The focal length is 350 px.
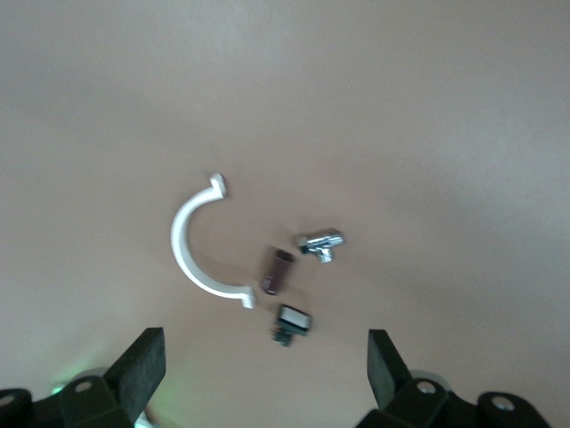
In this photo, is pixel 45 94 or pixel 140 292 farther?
pixel 140 292

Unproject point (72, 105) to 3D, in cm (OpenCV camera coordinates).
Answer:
(-29.3, -15.3, 46.6)

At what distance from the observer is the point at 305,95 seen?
0.429 m

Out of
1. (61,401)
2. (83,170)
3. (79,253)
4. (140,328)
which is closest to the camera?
(61,401)

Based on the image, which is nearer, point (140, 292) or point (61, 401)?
point (61, 401)

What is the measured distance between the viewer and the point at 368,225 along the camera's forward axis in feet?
1.554

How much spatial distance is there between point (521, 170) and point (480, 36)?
0.556ft

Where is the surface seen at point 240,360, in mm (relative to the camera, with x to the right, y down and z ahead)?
(-78, 238, 575)

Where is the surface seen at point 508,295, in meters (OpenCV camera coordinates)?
(0.312, 0.110, 0.483)

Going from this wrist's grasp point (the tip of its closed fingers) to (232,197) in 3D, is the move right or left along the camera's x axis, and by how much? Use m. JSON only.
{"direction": "left", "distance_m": 0.066}

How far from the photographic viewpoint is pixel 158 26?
0.422m

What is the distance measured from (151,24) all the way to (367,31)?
26.2 centimetres

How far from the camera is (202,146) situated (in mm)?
465

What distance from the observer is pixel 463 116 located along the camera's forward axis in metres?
0.416

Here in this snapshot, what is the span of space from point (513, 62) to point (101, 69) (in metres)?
0.506

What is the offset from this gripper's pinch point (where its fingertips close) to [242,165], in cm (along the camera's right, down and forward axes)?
(-5.1, -13.3, 30.2)

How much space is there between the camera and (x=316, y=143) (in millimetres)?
446

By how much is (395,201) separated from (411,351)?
0.245 meters

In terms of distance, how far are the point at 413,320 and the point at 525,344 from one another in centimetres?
16.6

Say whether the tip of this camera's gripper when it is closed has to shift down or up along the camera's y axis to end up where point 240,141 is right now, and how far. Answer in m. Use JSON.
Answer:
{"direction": "up", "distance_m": 0.163}

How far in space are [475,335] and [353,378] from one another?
7.84 inches

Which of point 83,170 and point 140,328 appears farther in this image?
point 140,328

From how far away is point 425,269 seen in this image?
0.485 m

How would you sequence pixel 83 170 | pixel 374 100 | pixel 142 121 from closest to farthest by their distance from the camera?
pixel 374 100 < pixel 142 121 < pixel 83 170

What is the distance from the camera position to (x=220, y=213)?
0.493 metres

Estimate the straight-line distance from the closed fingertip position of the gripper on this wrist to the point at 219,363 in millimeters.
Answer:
469

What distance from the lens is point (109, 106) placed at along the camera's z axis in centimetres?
46.1
